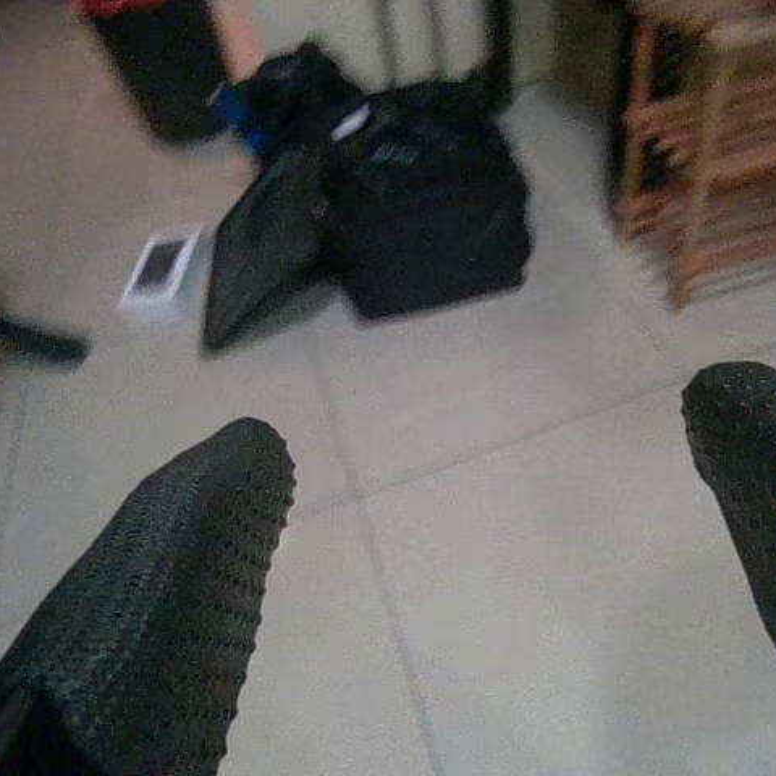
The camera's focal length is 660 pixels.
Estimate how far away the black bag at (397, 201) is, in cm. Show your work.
Real size ≈ 31.0 cm
Edges: (324, 219), (521, 173)
Size in the image = √((521 - 324)² + (219 - 173)²) = 202 px
Distance = focal length · real size / size in the image = 660 · 31.0 / 202 = 101.3 cm
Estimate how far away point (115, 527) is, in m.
0.068
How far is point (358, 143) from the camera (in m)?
1.197
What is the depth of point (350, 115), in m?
1.189
